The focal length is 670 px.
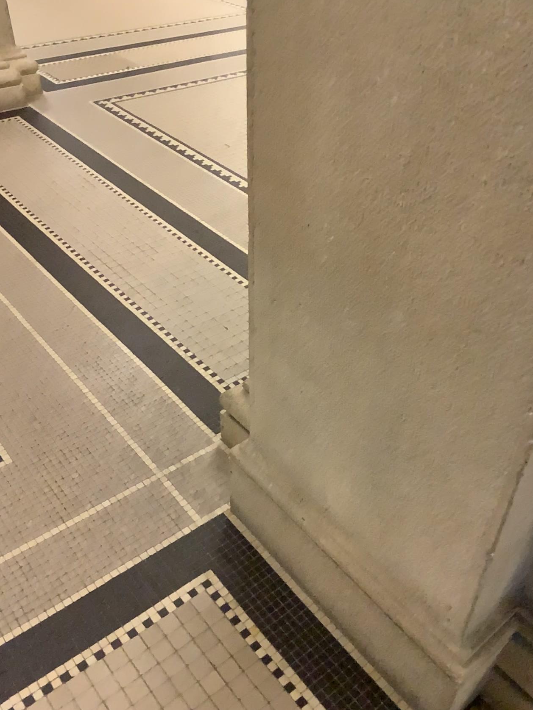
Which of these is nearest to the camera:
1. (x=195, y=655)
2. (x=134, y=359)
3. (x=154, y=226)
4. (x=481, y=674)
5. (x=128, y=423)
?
(x=481, y=674)

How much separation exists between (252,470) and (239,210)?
69.7 inches

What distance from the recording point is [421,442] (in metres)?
1.08

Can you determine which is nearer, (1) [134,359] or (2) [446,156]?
(2) [446,156]

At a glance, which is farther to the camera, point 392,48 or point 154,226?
point 154,226

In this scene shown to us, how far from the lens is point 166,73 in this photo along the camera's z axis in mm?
4833

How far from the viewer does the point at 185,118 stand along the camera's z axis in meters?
4.07

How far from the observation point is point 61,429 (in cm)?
199

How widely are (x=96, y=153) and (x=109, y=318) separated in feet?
5.21

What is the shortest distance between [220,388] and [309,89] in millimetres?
1215

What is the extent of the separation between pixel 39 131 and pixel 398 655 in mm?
3570

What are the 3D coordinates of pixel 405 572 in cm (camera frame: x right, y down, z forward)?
(26, 41, 126)

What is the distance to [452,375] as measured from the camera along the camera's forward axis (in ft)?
3.17

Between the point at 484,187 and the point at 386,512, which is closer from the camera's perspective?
the point at 484,187

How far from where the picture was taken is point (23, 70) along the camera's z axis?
428 centimetres

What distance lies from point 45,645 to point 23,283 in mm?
1539

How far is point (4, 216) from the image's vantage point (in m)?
3.07

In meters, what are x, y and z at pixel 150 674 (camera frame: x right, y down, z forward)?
(-0.24, 0.67, 1.42)

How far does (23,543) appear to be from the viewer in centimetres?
167

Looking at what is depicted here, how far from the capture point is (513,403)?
2.93ft

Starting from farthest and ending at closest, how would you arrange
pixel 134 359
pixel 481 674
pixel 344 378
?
pixel 134 359, pixel 481 674, pixel 344 378

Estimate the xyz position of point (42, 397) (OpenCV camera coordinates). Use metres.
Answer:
(-0.69, 0.13, 2.10)

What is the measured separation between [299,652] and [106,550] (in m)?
0.54
